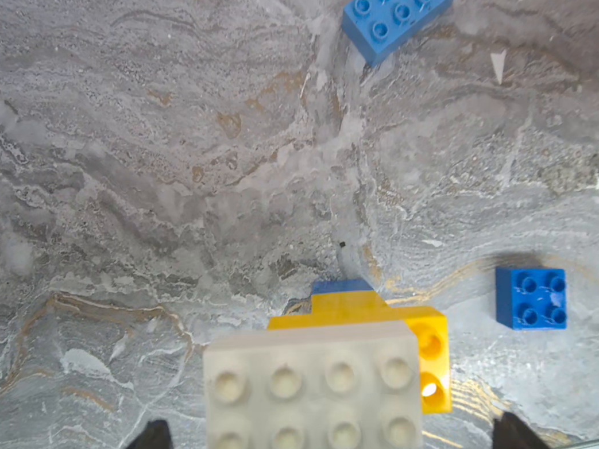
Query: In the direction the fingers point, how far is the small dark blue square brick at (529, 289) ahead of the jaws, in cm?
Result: Roughly 11.0 centimeters ahead of the tips.
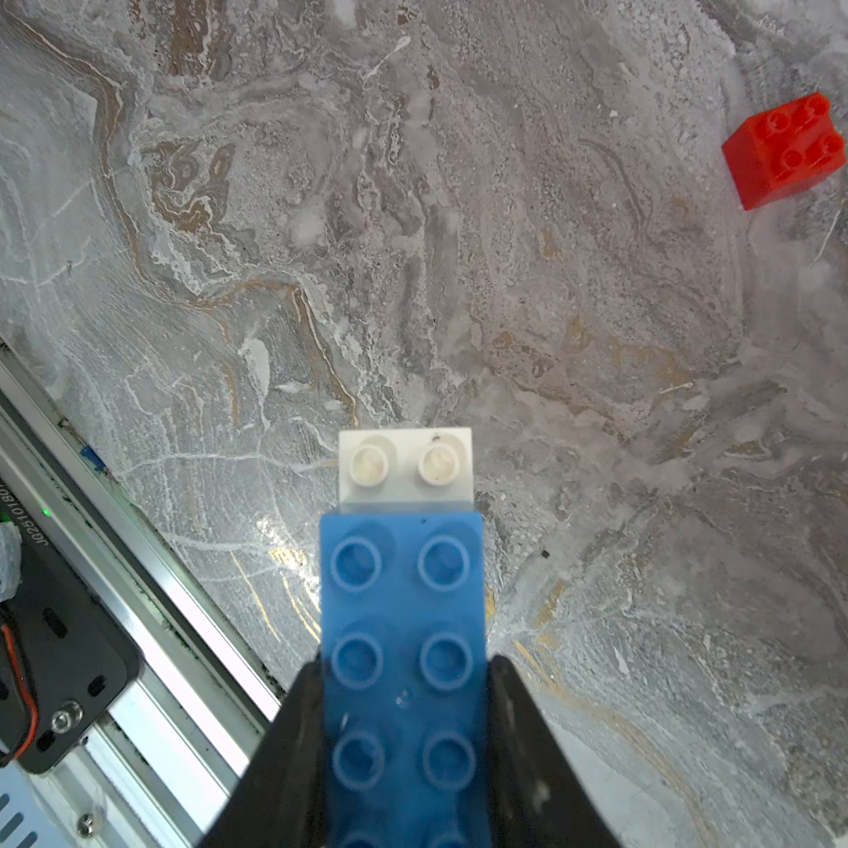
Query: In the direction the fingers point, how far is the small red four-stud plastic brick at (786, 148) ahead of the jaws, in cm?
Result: Roughly 16.4 centimeters ahead of the tips.
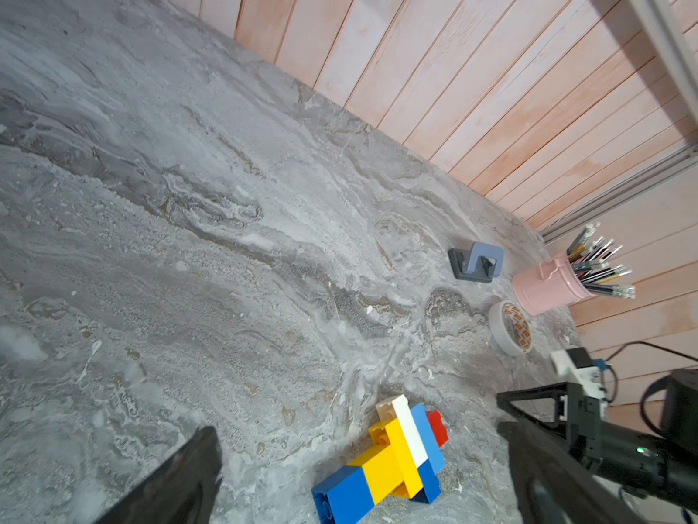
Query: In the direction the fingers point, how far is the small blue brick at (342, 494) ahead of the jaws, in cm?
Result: Roughly 7.8 centimeters ahead of the tips.
